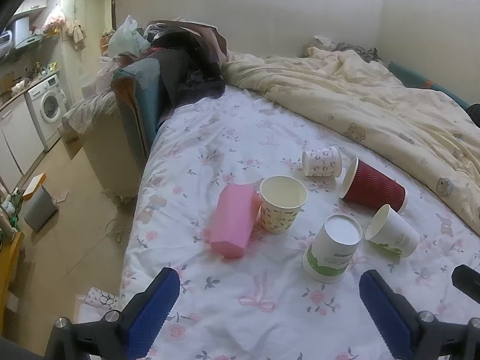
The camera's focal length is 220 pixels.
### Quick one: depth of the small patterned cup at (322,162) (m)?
Around 0.416m

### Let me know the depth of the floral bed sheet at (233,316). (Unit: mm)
Around 239mm

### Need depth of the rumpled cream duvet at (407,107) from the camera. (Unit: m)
Around 0.696m

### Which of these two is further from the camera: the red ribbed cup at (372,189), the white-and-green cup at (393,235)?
The red ribbed cup

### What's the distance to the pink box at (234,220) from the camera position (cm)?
Around 28.6cm

